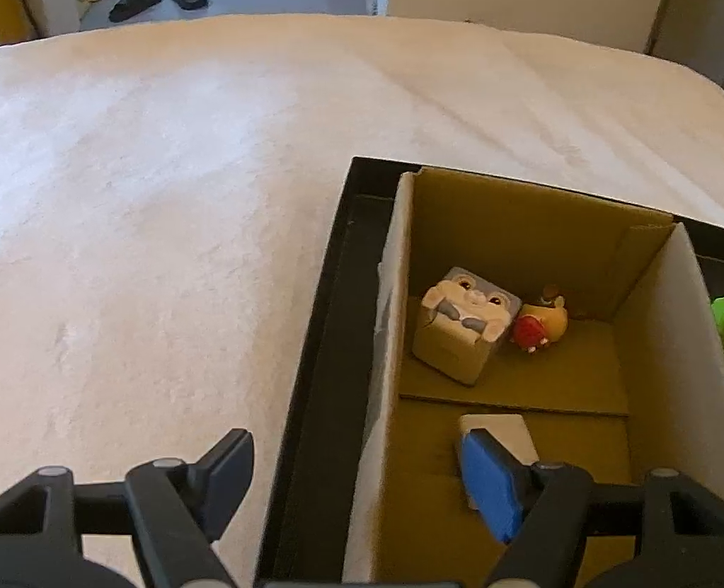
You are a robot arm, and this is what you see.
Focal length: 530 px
Query: From the camera's point of view, is the spot at pixel [474, 89] or the spot at pixel [30, 243] farther away?
Result: The spot at pixel [474, 89]
Query: As seen in the photo, which lies farther from the camera: the spot at pixel [594, 330] or the spot at pixel [311, 48]?
Result: The spot at pixel [311, 48]
Query: Is it more than 0.8 metres from the camera to the spot at pixel [502, 92]?
Result: No
Query: What is the distance between the spot at pixel [502, 92] and the spot at pixel [474, 89], measured point to point (metres)?
Result: 0.032 metres
Query: What depth does the camera see the spot at pixel [76, 248] at (metres)?
Result: 0.351 metres
Query: Along the viewing direction, how far away is the spot at pixel [394, 20] (metres)?
Result: 0.648 metres
Query: Calculate the distance from the spot at pixel [311, 48] to the spot at pixel [594, 330]. (in metres)
Result: 0.459 metres
Query: How long would a straight line from the spot at pixel [30, 243] to the spot at pixel [394, 20] be (metres)?
Result: 0.539 metres
